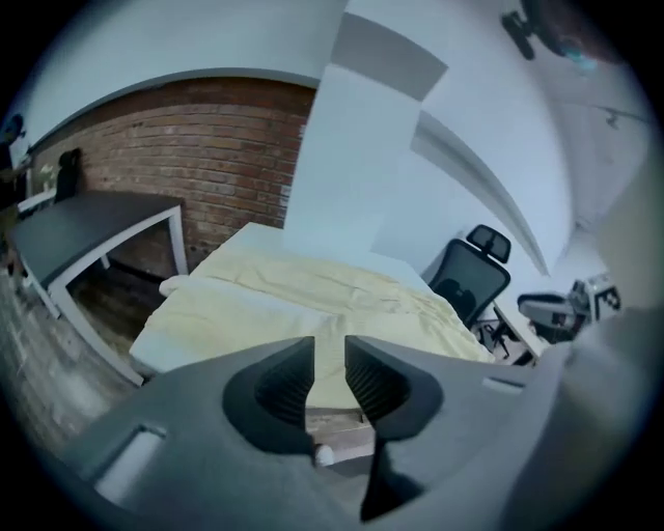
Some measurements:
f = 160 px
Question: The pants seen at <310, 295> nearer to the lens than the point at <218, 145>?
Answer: Yes.

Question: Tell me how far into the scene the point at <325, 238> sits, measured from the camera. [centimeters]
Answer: About 70.1 cm.

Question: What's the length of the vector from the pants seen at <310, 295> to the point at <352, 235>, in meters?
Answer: About 0.432 m.

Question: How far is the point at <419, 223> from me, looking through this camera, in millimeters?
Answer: About 920 mm.

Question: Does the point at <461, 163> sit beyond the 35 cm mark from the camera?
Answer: Yes.

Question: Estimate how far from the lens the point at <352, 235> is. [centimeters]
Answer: About 70.9 cm.

